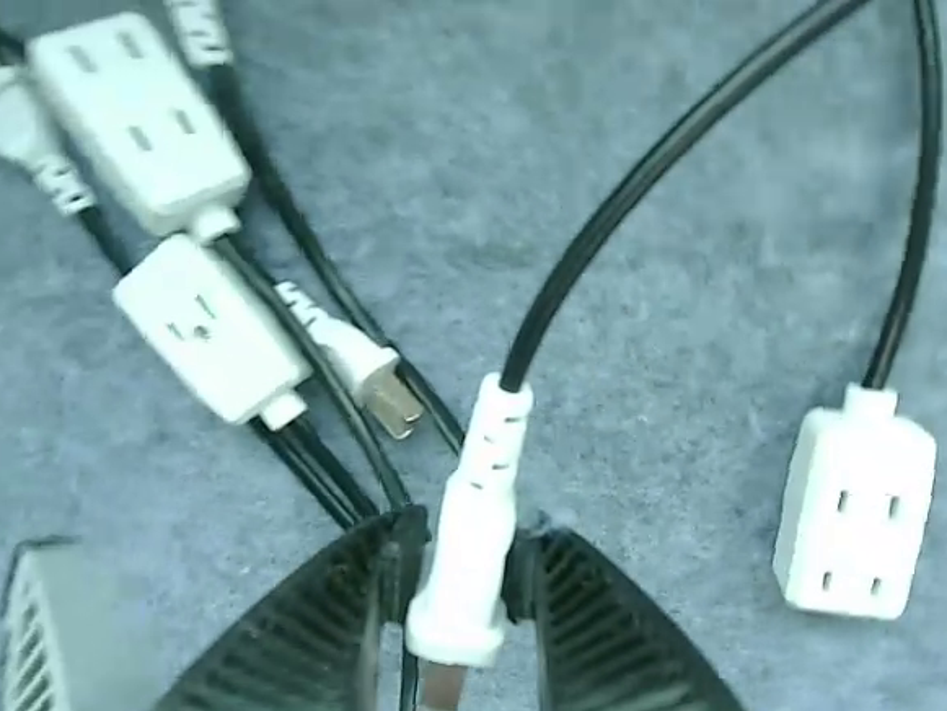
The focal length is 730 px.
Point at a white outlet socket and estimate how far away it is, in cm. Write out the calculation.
Location: (850, 498)
Endpoints: (837, 614), (875, 390)
Size in pixels = √((875 − 837)² + (614 − 390)²) = 227 px
True size ≈ 5.7 cm
Depth = focal length × true size ÷ size in pixels = 730 × 5.7 ÷ 227 = 18.3 cm
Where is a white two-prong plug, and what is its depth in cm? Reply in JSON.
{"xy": [460, 571], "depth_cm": 11.6}
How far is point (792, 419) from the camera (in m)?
0.196
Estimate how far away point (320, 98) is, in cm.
20.1
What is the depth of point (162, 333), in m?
0.201
